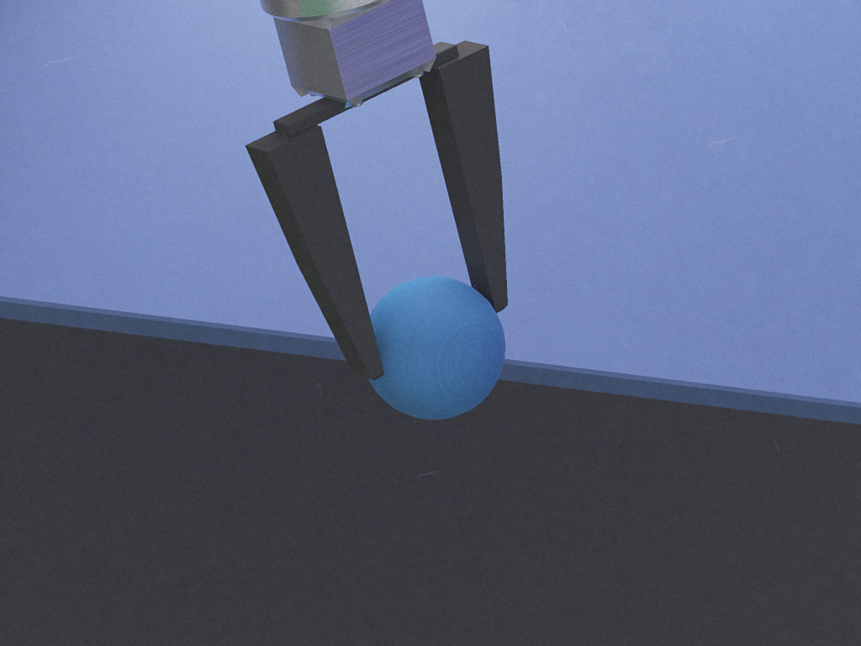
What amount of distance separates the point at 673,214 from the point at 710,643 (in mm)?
674

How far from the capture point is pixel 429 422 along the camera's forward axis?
2.061 meters

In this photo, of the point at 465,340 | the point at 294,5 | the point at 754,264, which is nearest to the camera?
the point at 294,5

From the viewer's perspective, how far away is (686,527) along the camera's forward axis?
6.674 feet

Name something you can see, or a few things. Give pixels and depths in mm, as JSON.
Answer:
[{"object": "ball", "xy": [436, 347], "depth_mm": 1190}]

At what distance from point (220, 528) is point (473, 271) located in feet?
2.746

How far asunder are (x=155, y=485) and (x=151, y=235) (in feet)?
2.195

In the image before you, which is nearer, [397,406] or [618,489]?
[397,406]

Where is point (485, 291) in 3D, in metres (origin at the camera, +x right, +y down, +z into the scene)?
(0.026, -0.015, 1.231)

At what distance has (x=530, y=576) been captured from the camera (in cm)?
201.9

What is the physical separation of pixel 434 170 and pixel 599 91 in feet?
0.334

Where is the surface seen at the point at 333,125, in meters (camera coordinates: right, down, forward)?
(-0.052, -0.106, 1.420)

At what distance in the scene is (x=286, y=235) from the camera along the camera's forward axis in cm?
116.9

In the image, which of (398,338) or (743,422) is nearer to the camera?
(398,338)

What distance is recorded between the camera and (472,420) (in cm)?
206.2

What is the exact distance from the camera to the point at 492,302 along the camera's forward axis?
48.44 inches

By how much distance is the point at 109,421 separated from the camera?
2.057m

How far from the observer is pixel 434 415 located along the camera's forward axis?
3.973 feet
